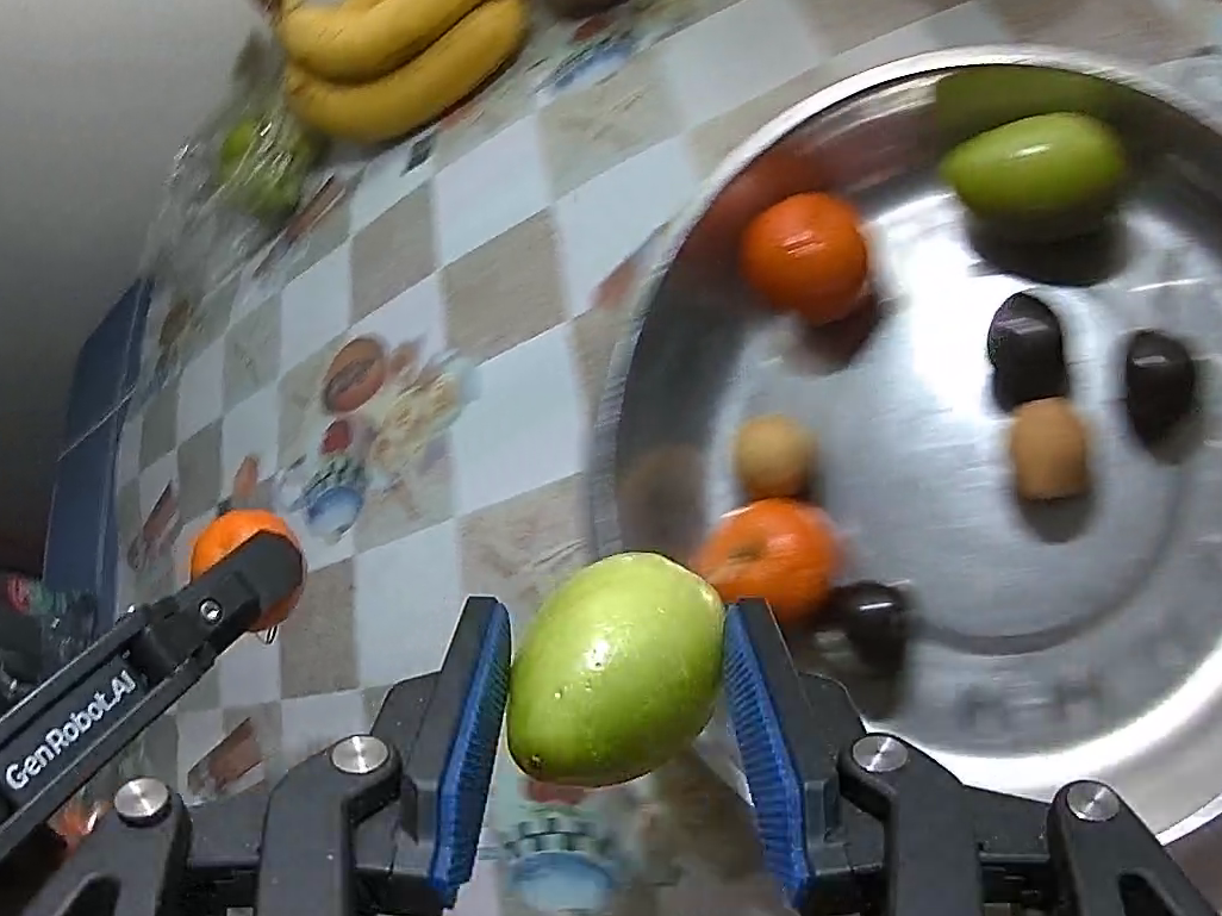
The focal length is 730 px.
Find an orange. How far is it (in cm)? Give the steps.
Position in the image: (800, 254)
Endpoints: (786, 199), (824, 323)
Span in pixels = sqrt((824 - 786)^2 + (323 - 199)^2) = 130 px
True span: about 3.9 cm
Depth = focal length * true span / span in pixels = 730 * 3.9 / 130 = 21.9 cm
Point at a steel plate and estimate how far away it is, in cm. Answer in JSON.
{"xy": [1158, 635], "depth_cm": 14.7}
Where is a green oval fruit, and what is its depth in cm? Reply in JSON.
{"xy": [622, 656], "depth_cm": 10.8}
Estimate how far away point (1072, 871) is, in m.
0.052
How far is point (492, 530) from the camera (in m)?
0.279
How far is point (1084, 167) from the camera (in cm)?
16.1
